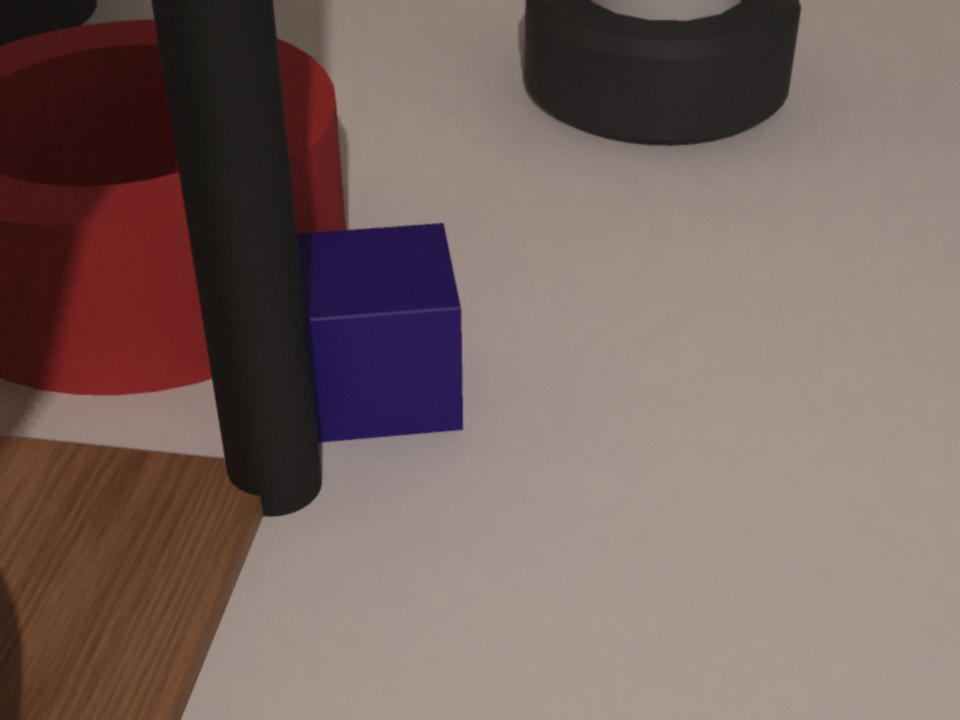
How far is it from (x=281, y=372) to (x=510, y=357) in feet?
0.267

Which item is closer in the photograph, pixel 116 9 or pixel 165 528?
pixel 165 528

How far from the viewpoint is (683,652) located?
0.861 feet

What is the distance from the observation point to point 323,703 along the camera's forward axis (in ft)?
0.831

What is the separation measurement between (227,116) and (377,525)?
98 mm

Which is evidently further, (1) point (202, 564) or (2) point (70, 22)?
(2) point (70, 22)

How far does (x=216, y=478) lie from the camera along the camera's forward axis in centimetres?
29.3

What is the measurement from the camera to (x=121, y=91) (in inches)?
14.83

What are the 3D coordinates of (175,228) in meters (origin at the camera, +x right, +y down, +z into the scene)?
(-0.068, -0.029, 0.302)

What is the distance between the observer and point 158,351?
320 mm

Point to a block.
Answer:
(382, 331)

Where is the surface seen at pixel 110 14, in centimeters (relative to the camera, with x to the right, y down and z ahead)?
(-13.7, -12.8, 50.3)

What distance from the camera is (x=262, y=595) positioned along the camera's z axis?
10.81 inches

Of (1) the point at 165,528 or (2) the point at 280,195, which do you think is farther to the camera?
(1) the point at 165,528

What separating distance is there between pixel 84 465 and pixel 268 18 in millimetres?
117

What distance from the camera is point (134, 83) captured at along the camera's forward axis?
37.6cm

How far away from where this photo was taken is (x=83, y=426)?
31.7 cm

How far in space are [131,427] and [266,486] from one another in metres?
0.048
